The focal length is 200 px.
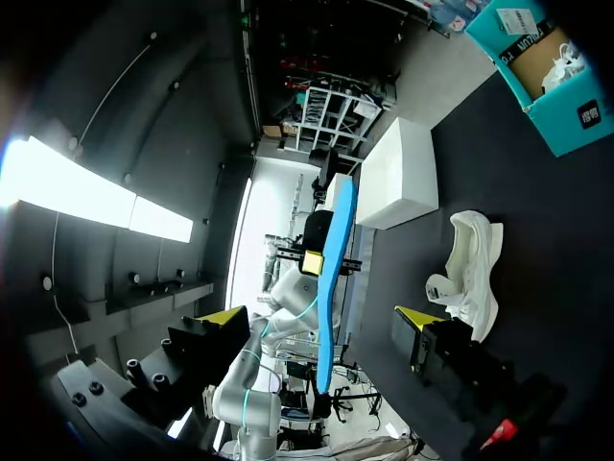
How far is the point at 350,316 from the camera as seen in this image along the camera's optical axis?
1.160 m

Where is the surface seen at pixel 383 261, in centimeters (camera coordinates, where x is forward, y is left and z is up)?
(84.9, -27.0, -11.0)

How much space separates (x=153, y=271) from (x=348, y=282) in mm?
3125

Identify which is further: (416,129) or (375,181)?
(375,181)

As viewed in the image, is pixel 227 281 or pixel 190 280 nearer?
pixel 190 280

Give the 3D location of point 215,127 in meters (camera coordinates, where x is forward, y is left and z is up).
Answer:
(3.549, 2.354, 2.420)

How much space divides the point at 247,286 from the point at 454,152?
4924mm

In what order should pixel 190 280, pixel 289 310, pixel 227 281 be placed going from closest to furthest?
1. pixel 289 310
2. pixel 190 280
3. pixel 227 281

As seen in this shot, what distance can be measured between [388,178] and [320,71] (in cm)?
312.3

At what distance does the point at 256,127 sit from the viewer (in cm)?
454.7

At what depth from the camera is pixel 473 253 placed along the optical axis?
339mm

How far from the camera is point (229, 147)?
4.737 m

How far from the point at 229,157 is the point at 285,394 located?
6.177 meters

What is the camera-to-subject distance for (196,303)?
420.3 centimetres

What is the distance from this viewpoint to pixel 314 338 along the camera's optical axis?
2551mm

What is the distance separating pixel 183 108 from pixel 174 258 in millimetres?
2729

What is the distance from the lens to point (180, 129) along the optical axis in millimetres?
2393

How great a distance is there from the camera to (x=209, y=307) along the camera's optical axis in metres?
4.365

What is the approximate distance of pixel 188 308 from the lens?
3.805 m

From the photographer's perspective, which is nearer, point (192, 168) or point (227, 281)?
point (192, 168)

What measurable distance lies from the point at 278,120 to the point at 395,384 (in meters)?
5.064

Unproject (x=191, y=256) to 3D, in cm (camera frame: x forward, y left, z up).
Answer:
(384.6, 292.6, -46.1)

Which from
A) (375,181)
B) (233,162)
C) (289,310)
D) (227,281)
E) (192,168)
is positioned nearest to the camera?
(289,310)
